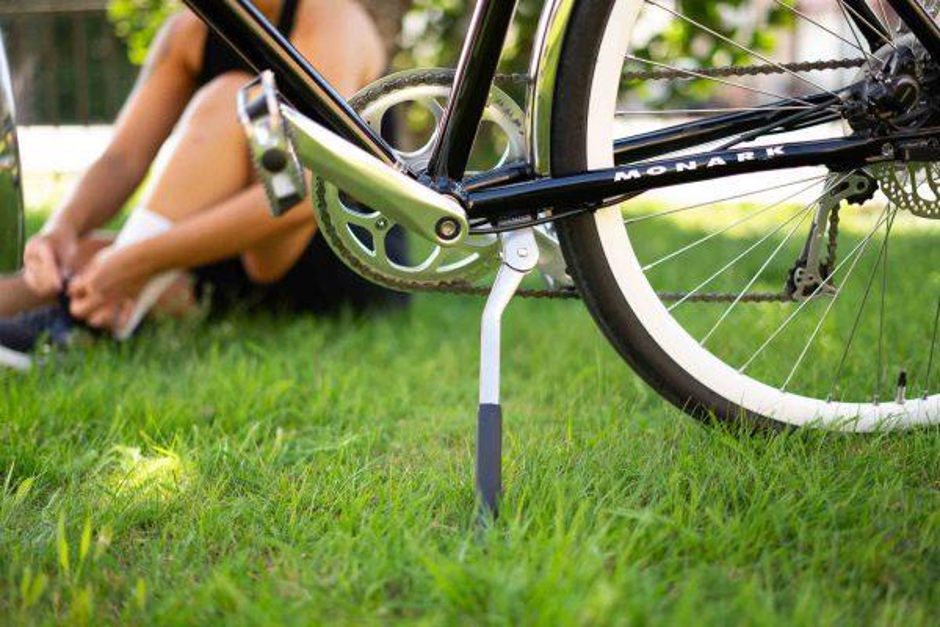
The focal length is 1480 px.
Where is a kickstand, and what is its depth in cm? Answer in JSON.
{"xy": [489, 367], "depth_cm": 139.4}
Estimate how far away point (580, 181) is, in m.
1.406
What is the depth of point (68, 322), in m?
1.893
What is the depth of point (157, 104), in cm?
204.1
